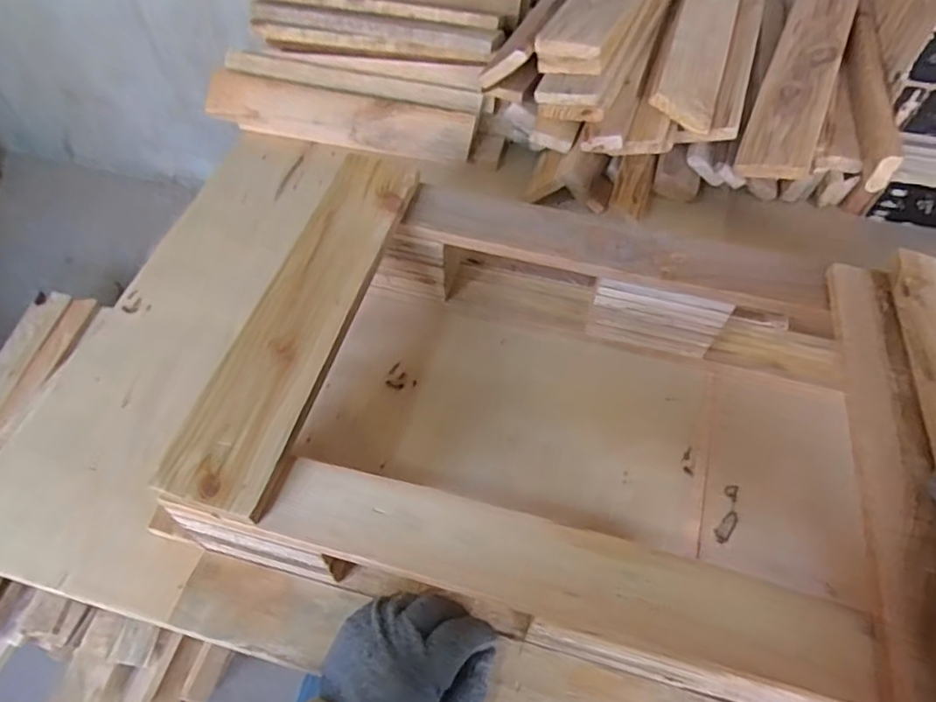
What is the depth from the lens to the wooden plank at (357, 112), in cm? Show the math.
Edge pixels: (206, 95), (472, 143)
Real size parallel to the image plane ~ 34.7 cm
Apparent size = sqrt((472 - 206)**2 + (143 - 95)**2) = 270 px
Focal length ~ 610 px
Distance from the camera = focal length * real size / apparent size = 610 * 34.7 / 270 = 78.4 cm
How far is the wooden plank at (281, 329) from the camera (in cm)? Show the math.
Edge pixels: (377, 157), (201, 511)
Real size parallel to the image plane ~ 32.1 cm
Apparent size = sqrt((377 - 201)**2 + (511 - 157)**2) = 395 px
Distance from the camera = focal length * real size / apparent size = 610 * 32.1 / 395 = 49.6 cm
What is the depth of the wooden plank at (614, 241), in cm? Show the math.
Edge pixels: (410, 209), (824, 293)
Real size parallel to the image plane ~ 38.3 cm
Apparent size = sqrt((824 - 410)**2 + (293 - 209)**2) = 422 px
Distance from the camera = focal length * real size / apparent size = 610 * 38.3 / 422 = 55.4 cm
